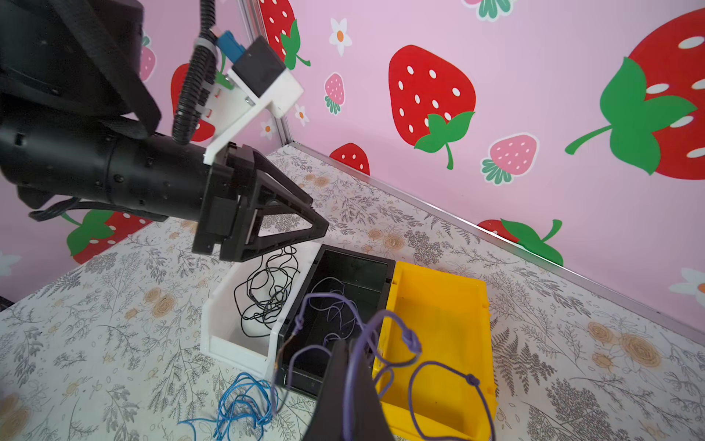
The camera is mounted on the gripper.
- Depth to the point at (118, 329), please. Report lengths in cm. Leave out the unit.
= 41.7
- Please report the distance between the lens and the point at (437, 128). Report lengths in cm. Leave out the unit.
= 47.2
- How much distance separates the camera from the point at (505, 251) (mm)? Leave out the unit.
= 450
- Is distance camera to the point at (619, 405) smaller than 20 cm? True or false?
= False.
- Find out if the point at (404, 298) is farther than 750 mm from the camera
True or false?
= False.
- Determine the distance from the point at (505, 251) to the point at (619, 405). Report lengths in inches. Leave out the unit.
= 8.7
